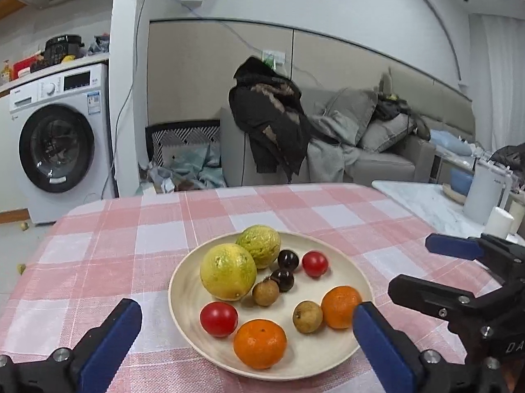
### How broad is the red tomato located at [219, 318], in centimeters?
Just about 3.0 cm.

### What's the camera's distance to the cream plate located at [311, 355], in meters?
I'd estimate 0.187 m.

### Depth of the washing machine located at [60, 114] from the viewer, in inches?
34.9 in or so.

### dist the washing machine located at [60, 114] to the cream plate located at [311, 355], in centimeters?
Around 135.4 cm.

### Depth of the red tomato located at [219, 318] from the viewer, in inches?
Approximately 7.5 in.

